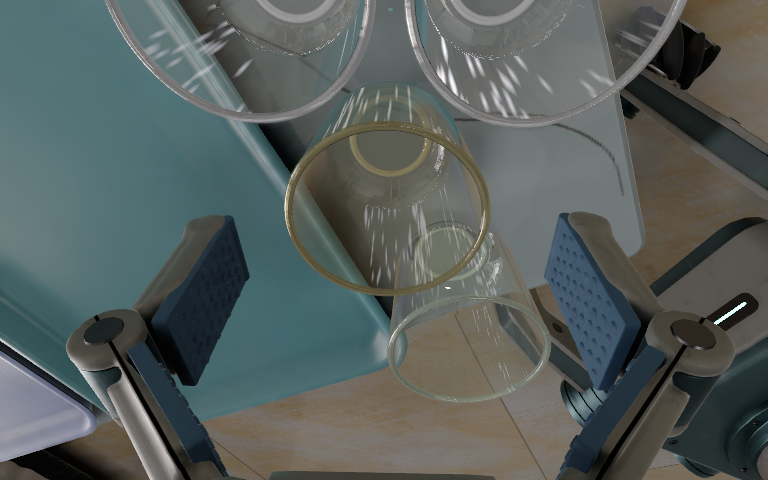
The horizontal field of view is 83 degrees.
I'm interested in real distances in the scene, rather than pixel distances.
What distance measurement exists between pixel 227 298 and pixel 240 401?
8.63 inches

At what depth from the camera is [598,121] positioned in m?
0.200

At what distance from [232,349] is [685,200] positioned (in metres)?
0.765

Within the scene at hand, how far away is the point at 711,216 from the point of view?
29.50 inches

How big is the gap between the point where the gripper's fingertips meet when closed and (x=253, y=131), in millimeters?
94

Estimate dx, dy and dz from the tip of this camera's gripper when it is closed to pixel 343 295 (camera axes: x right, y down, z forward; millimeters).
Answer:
(-28, 33, 130)

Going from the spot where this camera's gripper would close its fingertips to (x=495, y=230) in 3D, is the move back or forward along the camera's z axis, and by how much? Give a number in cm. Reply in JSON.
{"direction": "forward", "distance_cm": 10.2}

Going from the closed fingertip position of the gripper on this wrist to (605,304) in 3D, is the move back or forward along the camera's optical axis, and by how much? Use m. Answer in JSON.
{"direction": "back", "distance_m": 0.038}

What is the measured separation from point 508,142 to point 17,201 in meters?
0.260

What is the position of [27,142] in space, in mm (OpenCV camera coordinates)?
(-175, -48, 213)

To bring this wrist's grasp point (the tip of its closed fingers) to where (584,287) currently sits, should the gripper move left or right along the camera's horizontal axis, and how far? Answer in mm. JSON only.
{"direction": "right", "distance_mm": 48}

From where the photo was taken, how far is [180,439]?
7.4cm

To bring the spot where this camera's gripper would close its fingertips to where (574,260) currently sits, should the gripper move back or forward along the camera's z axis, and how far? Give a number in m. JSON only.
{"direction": "back", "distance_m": 0.021}

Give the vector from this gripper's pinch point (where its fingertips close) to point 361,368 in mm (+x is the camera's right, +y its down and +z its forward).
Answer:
(-18, 83, 149)

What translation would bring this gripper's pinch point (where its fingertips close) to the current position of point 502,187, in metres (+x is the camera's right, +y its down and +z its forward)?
(0.058, -0.028, 0.086)

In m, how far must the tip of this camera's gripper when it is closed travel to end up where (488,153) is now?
0.099

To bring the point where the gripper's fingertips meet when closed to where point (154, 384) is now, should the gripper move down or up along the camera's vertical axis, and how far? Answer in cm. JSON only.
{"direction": "down", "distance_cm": 2.6}

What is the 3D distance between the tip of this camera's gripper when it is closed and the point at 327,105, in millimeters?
95

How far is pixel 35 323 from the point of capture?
0.288 metres

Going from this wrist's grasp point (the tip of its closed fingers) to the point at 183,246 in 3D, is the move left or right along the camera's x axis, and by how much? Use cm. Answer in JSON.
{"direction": "left", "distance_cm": 5.8}
